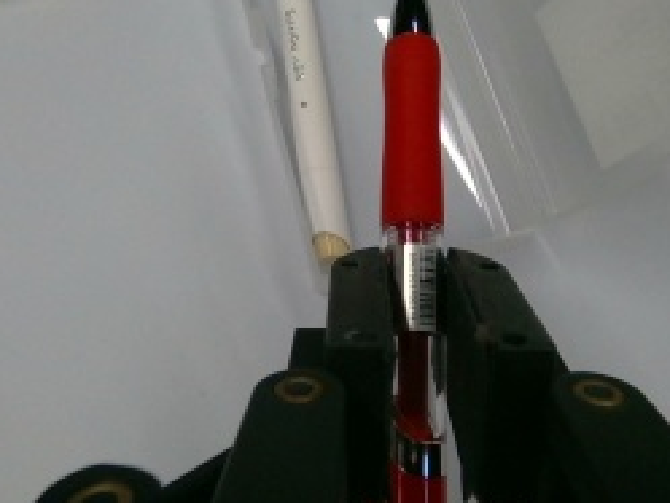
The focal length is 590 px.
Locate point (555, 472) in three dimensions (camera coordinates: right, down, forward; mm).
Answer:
(25, 25, 66)

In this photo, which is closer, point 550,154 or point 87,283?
point 87,283

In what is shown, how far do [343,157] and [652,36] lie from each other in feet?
0.321

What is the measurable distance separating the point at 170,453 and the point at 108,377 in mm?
29

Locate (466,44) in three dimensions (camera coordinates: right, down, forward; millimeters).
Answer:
(49, -77, 216)

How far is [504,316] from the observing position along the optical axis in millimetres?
74

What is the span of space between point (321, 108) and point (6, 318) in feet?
0.386

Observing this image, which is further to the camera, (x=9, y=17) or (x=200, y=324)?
(x=9, y=17)

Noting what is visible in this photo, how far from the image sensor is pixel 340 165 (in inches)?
7.83

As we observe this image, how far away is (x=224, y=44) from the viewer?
211mm

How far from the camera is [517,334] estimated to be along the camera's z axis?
2.79 inches

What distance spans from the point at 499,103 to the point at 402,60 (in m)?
0.128

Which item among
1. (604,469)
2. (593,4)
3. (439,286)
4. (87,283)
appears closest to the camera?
(604,469)

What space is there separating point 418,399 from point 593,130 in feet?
0.379

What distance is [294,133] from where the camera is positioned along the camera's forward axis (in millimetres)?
195

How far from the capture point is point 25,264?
0.184m

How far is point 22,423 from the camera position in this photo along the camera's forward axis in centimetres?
17.1

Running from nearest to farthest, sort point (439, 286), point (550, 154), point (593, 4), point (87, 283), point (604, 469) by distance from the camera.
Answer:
1. point (604, 469)
2. point (439, 286)
3. point (593, 4)
4. point (87, 283)
5. point (550, 154)

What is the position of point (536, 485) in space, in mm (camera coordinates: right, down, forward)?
(25, 29, 70)

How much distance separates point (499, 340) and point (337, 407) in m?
0.021

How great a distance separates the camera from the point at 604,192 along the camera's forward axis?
20.1 centimetres

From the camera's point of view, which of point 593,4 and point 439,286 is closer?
point 439,286

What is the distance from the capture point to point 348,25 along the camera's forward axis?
0.216 m
